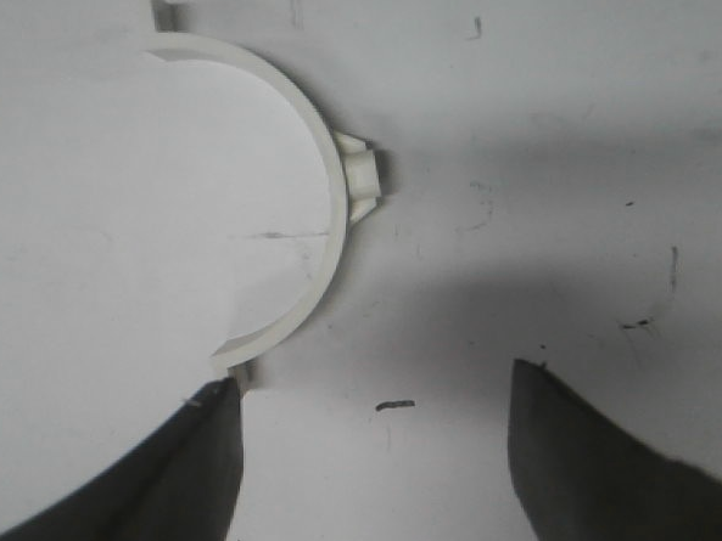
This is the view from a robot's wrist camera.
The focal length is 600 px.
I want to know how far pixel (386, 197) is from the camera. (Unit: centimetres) 23.0 cm
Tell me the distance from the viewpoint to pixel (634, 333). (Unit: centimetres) 23.1 cm
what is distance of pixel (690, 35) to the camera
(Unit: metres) 0.217 m
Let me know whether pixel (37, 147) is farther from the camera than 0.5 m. No
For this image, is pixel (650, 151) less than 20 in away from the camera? Yes
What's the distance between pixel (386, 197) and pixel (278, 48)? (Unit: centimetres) 6.9 cm
